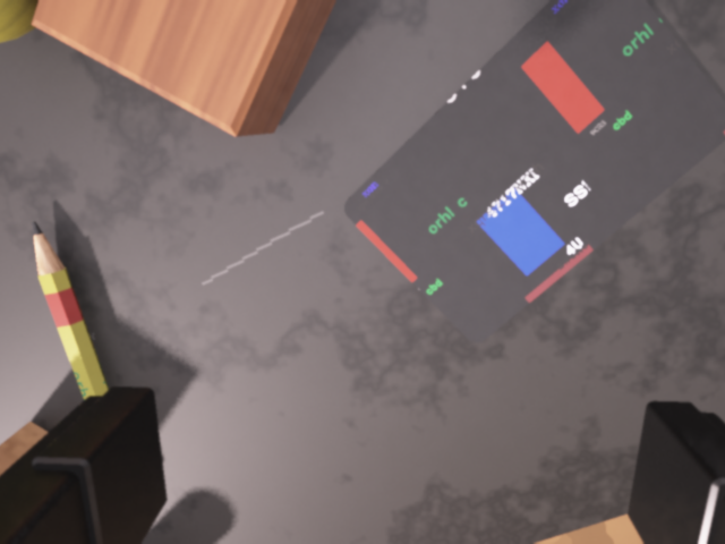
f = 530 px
### Tell me the distance between the camera and the card at (540, 159).
~0.132m.

### Depth of the pencil at (68, 317) from the viewer?
~0.149m.

### Depth to pixel (24, 404), please.
~0.166m.

### What's the distance to pixel (341, 244) from the camera position?
~0.144m.

### What's the depth to pixel (316, 311)?
~0.149m.

### How far away from the viewer does pixel (462, 296) sit?
~0.144m.

